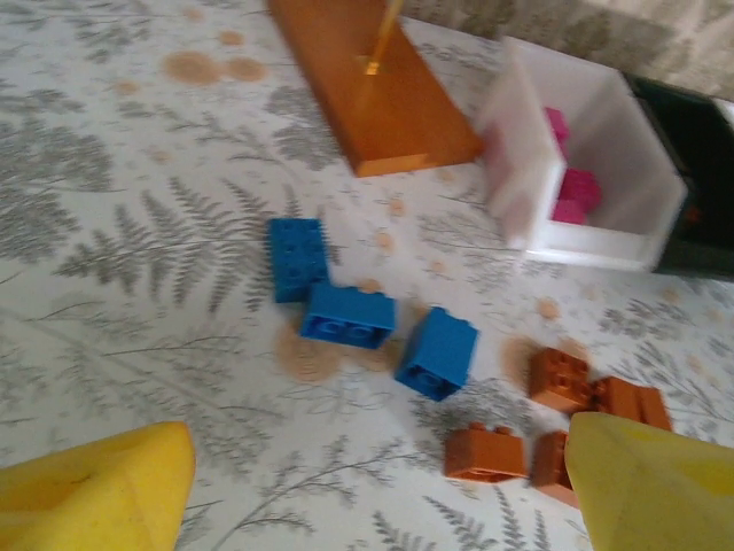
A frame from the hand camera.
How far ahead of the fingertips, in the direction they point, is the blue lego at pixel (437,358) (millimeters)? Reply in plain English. The remaining forward travel before the fingers are even with the blue lego at pixel (437,358) is 129 mm.
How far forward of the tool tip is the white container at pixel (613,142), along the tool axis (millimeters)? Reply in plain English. The axial distance from the jaws to the white container at pixel (613,142) is 327 mm.
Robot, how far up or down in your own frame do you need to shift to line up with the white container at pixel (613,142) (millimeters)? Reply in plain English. According to the wrist camera, the white container at pixel (613,142) sits relative to the claw's center line at 8 mm up.
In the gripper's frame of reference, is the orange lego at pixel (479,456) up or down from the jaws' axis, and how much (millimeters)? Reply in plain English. In the gripper's frame, the orange lego at pixel (479,456) sits relative to its pointing line, up or down, at 106 mm down.
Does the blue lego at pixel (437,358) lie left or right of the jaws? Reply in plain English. To grasp the blue lego at pixel (437,358), the jaws have to slide right.
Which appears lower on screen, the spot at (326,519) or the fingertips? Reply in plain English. The spot at (326,519) is lower in the shot.
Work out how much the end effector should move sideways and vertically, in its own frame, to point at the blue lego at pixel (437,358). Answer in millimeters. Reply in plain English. The alignment correction needed for the blue lego at pixel (437,358) in gripper coordinates is 34 mm right and 74 mm down.
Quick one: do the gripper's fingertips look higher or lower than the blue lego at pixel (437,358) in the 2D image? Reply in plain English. The gripper's fingertips are lower in the 2D image.
